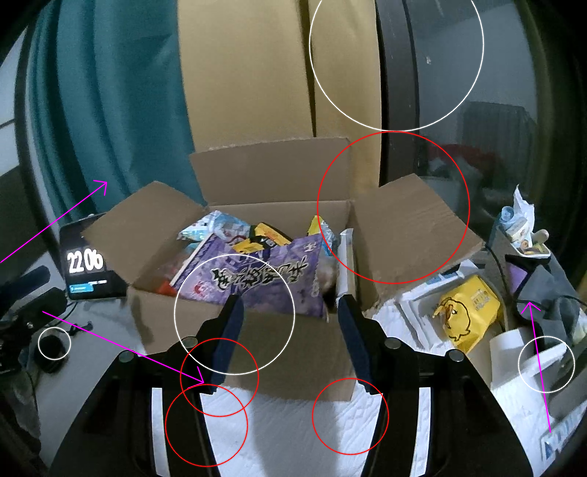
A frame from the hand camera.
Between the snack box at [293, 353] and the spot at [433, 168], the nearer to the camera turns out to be the snack box at [293, 353].
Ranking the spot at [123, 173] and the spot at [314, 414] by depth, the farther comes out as the spot at [123, 173].
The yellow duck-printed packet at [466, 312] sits 20.6 cm from the camera.
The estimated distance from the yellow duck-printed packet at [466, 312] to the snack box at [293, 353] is 21.5 cm.
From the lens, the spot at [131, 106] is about 26.7 cm away.
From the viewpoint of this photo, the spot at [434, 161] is 45.5 cm away.
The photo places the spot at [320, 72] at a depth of 23.5 cm.
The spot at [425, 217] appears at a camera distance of 22.1 cm.
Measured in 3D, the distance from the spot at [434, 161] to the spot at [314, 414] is 57.4 cm.
